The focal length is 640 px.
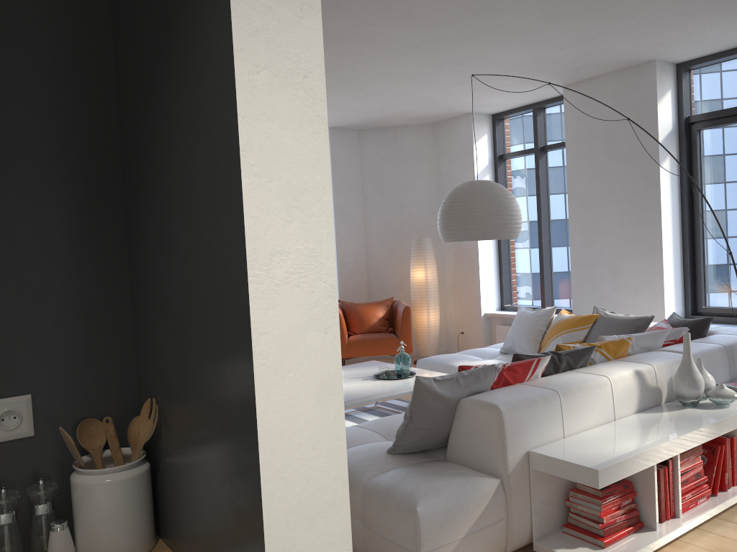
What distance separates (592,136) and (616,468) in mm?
4384

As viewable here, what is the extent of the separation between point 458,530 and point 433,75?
14.1 ft

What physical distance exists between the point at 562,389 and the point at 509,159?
5149mm

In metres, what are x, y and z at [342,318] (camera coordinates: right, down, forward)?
(-0.29, 0.47, 7.08)

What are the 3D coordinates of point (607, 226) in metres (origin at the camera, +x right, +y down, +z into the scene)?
(2.33, -0.49, 6.21)

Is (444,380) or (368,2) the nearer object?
(444,380)

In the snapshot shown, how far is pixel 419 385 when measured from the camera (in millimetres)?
2921

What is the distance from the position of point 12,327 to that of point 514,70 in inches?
212

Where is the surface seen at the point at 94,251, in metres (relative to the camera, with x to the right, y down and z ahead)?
(-0.58, -0.05, 1.35)

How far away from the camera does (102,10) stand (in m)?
1.36

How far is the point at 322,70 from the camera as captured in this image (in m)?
0.98

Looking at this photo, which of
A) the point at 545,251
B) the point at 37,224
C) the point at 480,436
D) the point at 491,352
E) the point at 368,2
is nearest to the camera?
the point at 37,224

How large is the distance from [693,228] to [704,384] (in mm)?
3037

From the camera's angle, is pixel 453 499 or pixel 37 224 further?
pixel 453 499

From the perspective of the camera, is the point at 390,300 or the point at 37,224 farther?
the point at 390,300

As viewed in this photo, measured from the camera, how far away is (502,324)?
25.0 feet

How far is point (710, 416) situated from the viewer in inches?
128

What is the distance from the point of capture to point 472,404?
116 inches

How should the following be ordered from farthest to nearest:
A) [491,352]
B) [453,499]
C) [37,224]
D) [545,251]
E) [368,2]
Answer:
[545,251]
[491,352]
[368,2]
[453,499]
[37,224]

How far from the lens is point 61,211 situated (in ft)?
4.31

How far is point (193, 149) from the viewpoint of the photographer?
1040 millimetres

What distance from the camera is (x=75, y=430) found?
4.37 feet

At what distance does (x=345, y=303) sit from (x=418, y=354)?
1139 millimetres
